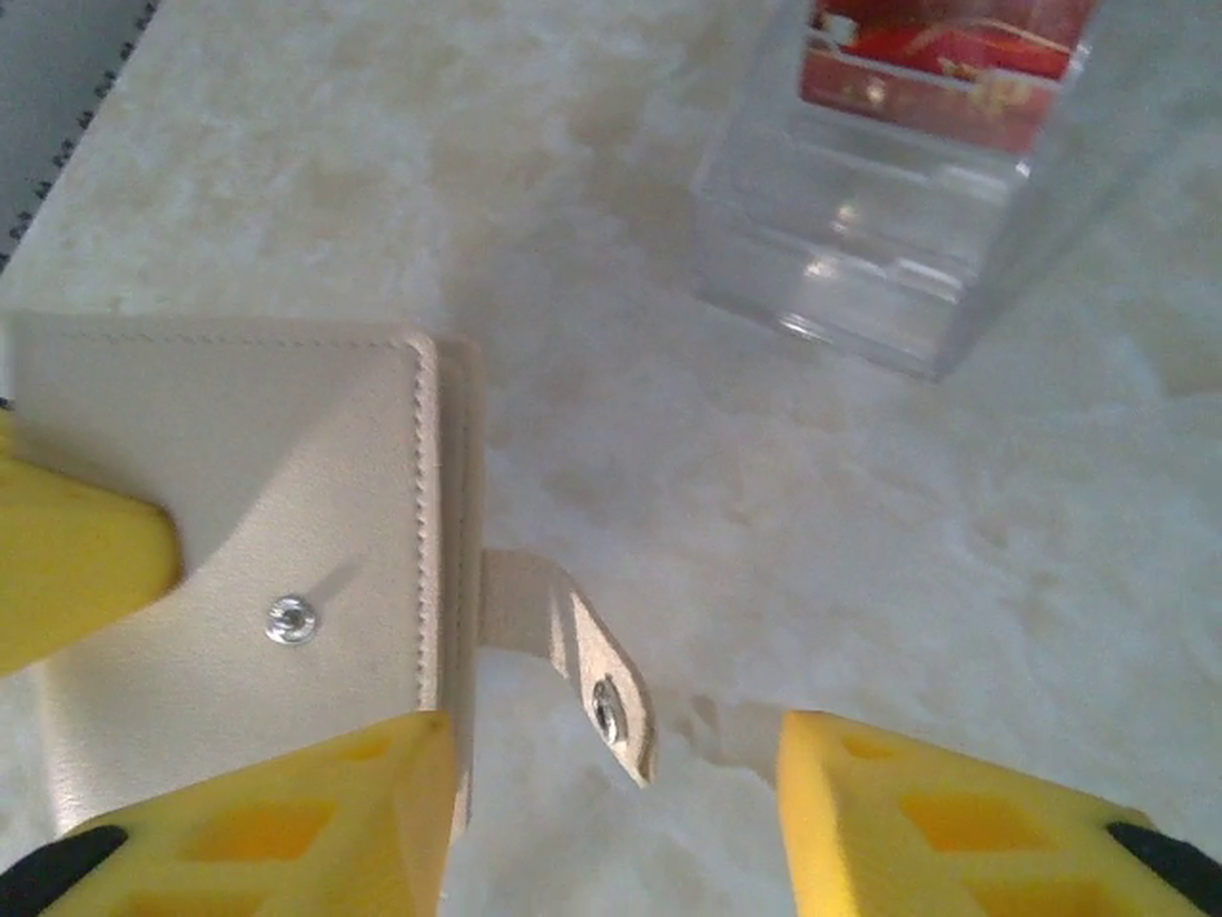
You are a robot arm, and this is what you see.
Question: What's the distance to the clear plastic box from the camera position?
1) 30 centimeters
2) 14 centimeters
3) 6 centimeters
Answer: 1)

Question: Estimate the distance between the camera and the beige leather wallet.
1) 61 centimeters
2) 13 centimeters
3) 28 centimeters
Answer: 2)

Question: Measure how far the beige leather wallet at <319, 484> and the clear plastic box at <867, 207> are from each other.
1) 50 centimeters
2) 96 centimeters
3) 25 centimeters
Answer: 3)

